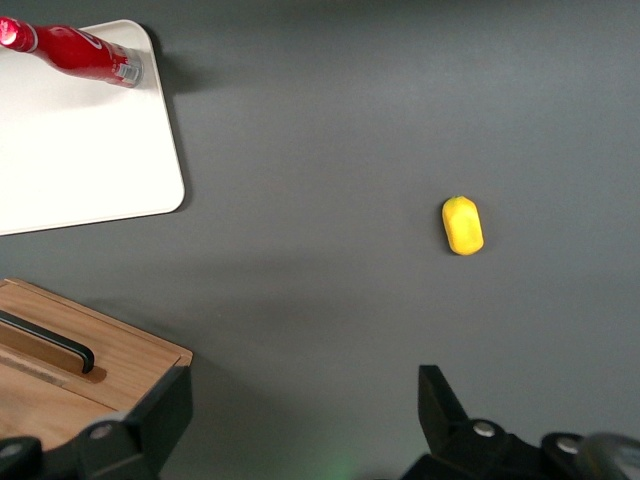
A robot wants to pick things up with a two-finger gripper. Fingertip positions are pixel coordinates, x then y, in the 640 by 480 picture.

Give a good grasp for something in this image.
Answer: [[437, 230], [482, 217]]

